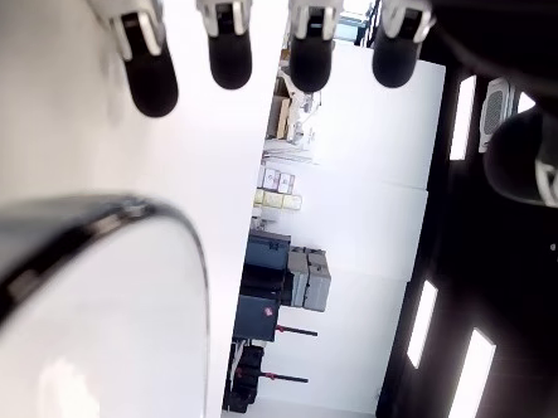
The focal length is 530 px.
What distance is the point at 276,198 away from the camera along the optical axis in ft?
14.138

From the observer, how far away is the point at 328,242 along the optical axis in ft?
14.170

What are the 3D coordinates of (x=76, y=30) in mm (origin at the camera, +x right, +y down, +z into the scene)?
(-42, -37, 97)

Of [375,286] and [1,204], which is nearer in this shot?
[1,204]

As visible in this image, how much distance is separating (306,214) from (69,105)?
4209mm

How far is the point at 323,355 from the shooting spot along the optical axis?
176.40 inches

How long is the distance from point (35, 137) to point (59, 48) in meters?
0.018

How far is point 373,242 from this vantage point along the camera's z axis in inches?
168.78

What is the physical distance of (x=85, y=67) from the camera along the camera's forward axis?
0.106 m

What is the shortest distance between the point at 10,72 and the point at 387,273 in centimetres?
437.5

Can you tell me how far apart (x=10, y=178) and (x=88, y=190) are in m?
0.038

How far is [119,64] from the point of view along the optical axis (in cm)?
12.4

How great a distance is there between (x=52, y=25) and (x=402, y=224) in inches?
168.64

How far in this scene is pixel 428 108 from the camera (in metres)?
4.040

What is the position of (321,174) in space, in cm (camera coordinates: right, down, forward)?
(34.2, -27.9, 424.8)

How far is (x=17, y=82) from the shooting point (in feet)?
0.267

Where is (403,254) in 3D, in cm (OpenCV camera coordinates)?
(102.7, 37.5, 427.8)

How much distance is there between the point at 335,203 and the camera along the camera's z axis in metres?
4.270

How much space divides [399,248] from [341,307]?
698mm
